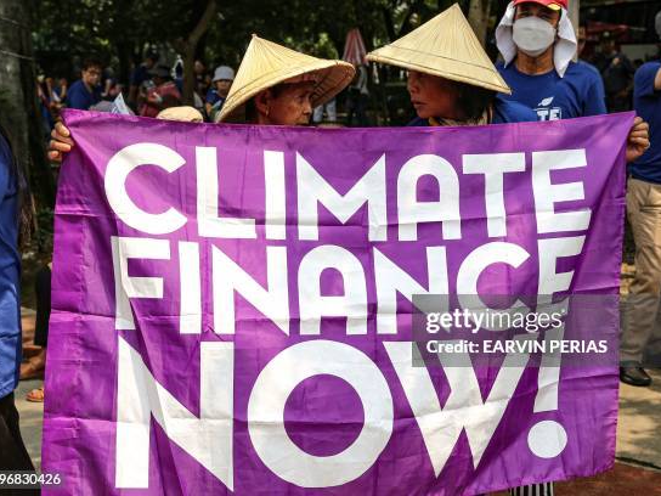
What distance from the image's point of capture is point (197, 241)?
9.81 ft

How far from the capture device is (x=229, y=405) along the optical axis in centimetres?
295

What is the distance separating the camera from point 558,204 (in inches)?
125

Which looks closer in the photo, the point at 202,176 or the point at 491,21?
the point at 202,176

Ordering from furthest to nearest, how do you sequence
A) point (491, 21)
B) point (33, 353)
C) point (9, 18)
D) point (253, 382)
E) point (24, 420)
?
1. point (491, 21)
2. point (9, 18)
3. point (33, 353)
4. point (24, 420)
5. point (253, 382)

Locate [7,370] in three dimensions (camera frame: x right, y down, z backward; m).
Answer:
(-0.92, 0.35, -2.84)

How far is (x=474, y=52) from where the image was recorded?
11.1 feet

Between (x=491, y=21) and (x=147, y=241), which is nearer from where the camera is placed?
(x=147, y=241)

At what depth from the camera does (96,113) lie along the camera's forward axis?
9.84 ft

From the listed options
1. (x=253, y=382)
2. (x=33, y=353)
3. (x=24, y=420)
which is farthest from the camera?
(x=33, y=353)

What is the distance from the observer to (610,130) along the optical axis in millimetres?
3260

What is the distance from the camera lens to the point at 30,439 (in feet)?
15.7

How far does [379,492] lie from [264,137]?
3.76 ft

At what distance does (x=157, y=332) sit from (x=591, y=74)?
7.64ft

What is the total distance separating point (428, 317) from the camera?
3.07 meters

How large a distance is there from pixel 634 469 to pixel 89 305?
2599 millimetres

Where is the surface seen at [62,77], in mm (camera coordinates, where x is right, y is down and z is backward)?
(-7264, -4629, -26798)

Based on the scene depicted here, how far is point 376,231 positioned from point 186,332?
66cm

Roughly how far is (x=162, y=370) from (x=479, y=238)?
107 cm

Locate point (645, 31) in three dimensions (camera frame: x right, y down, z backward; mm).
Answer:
(7158, -4924, -22240)

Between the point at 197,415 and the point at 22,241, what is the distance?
0.76 metres

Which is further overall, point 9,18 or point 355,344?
point 9,18

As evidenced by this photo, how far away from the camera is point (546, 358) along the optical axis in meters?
3.15
